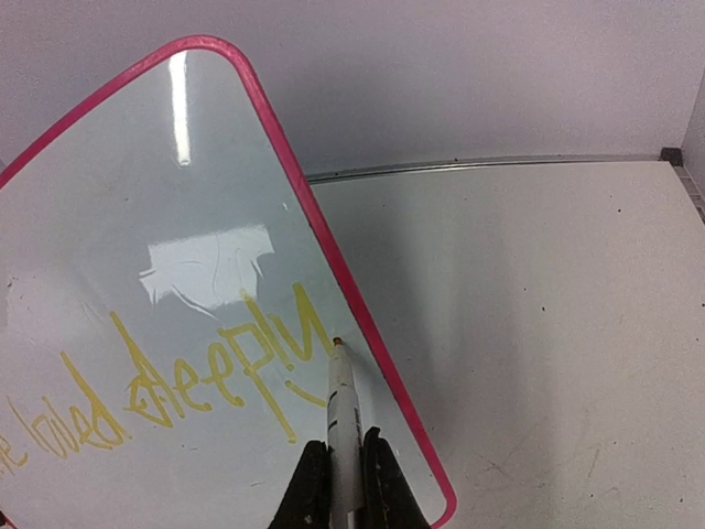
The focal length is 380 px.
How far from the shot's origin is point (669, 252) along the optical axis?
264 mm

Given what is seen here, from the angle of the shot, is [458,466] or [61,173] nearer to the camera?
[61,173]

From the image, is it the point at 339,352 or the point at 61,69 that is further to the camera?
the point at 61,69

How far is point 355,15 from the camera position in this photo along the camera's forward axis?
309mm

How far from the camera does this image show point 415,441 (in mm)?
161

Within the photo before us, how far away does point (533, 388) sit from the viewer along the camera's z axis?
244 mm

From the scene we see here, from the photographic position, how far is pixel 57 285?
0.137 metres

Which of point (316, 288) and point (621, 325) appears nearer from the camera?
point (316, 288)

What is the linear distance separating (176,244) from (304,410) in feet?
0.287

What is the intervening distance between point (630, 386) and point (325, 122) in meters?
0.400

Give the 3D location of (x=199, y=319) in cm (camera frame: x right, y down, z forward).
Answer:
(-5.8, 2.2, 14.4)

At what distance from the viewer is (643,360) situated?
0.224m

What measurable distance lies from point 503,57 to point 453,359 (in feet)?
0.955

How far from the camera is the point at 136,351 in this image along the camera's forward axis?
0.146 meters

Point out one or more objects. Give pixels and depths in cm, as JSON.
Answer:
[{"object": "white marker", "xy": [342, 402], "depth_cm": 11.0}]

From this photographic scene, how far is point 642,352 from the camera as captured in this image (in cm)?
22.8

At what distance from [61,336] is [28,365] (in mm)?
36

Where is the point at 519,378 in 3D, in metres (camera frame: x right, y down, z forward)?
(0.129, 0.084, 0.253)
